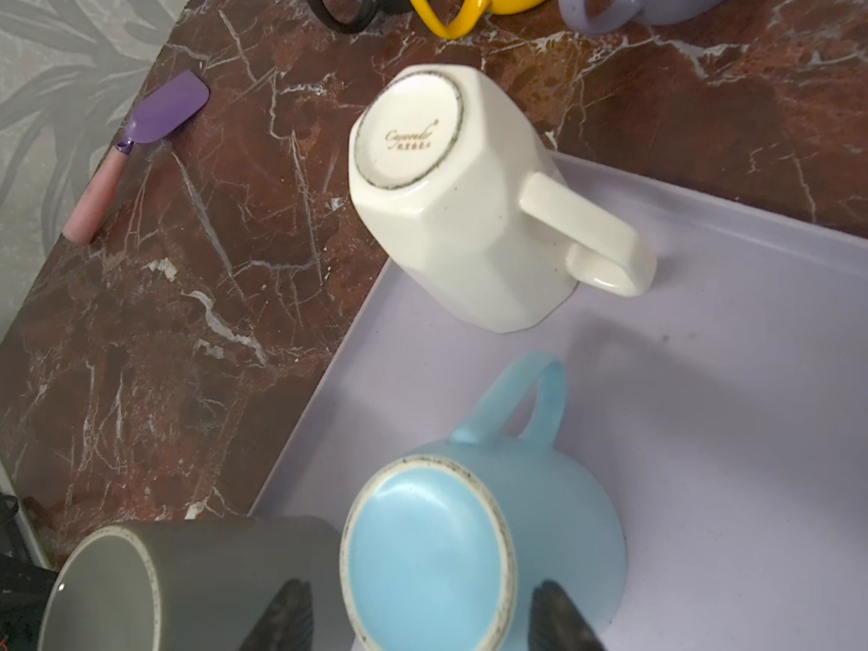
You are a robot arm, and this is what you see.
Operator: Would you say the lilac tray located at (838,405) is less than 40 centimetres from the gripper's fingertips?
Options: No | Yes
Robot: Yes
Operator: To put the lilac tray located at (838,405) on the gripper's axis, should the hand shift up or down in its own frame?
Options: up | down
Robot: down
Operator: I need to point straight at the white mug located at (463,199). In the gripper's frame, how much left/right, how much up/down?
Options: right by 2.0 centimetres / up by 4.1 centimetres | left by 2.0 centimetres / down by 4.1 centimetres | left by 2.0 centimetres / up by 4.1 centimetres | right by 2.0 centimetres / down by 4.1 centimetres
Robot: right by 2.0 centimetres / up by 4.1 centimetres
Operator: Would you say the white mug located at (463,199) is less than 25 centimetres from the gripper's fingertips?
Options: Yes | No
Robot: Yes
